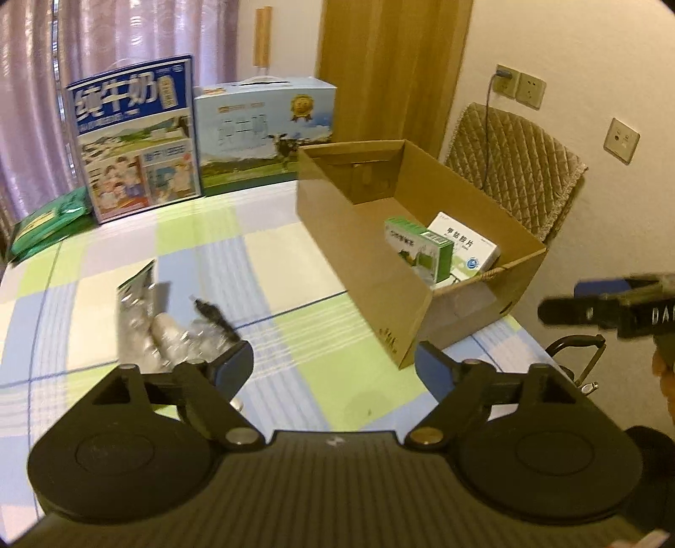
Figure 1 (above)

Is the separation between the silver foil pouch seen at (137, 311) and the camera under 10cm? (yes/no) No
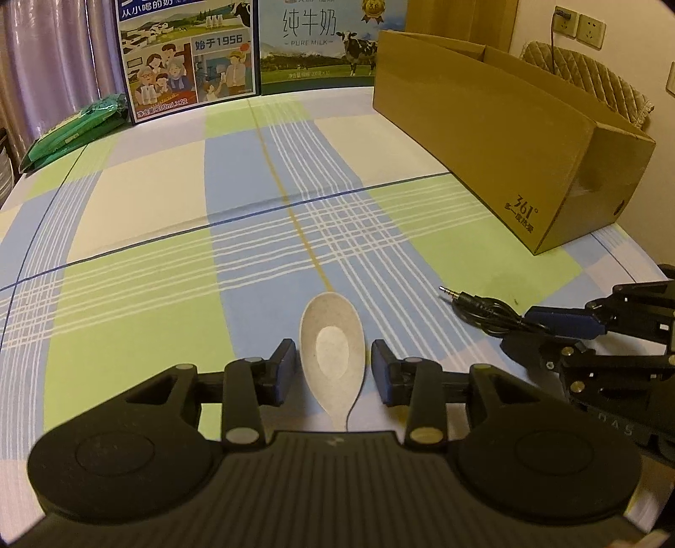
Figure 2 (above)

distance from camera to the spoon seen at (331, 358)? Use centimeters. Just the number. 16.0
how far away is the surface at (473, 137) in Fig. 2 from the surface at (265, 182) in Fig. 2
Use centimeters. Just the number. 20.8
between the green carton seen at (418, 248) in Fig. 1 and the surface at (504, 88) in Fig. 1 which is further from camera surface at (504, 88) in Fig. 1
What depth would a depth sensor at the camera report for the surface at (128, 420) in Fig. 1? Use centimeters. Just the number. 5.7
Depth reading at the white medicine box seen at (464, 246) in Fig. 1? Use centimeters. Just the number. 43.1
